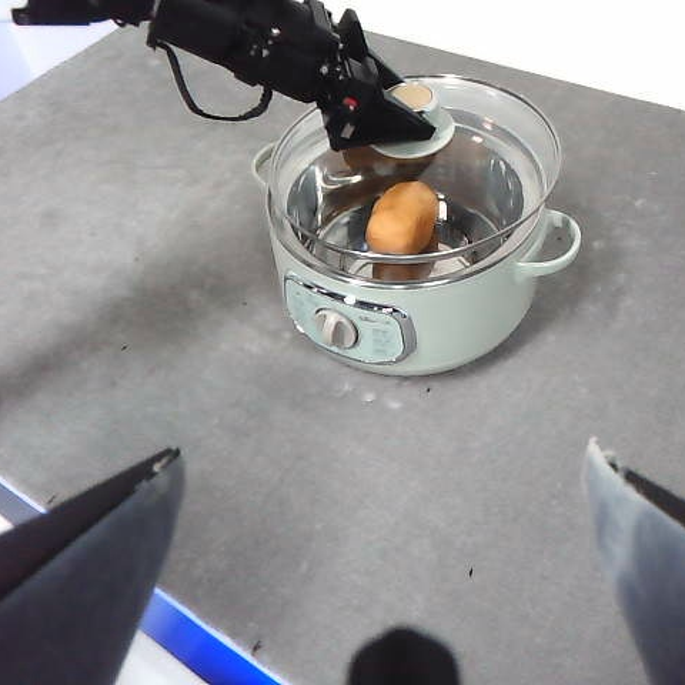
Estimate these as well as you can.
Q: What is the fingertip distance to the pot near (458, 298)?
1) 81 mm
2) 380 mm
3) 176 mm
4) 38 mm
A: 2) 380 mm
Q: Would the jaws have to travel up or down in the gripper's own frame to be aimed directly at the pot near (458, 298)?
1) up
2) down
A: 2) down
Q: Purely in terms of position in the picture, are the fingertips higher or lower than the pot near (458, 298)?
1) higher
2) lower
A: 2) lower
